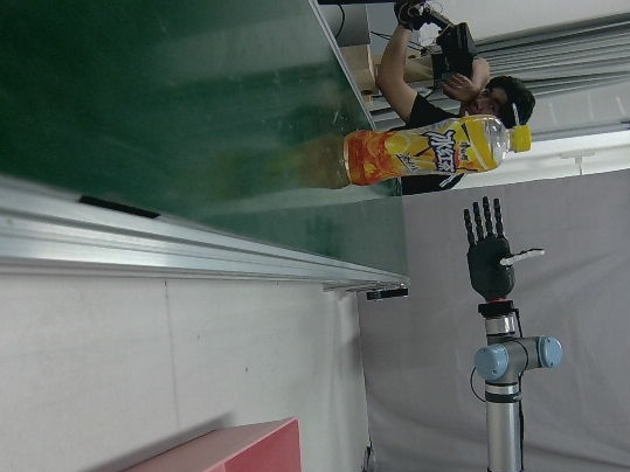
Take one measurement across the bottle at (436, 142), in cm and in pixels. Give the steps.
True size ≈ 5.6 cm
Endpoints: (435, 124), (440, 173)
Size in pixels = √((440 − 435)² + (173 − 124)²) = 49 px
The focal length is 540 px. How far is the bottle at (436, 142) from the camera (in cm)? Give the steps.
Depth = focal length × true size ÷ size in pixels = 540 × 5.6 ÷ 49 = 61.7 cm
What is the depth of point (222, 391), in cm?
71.3
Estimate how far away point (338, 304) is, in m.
1.47
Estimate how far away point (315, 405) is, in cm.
114.9
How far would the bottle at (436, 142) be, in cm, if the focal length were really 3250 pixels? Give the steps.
Depth = focal length × true size ÷ size in pixels = 3250 × 5.6 ÷ 49 = 371.4 cm
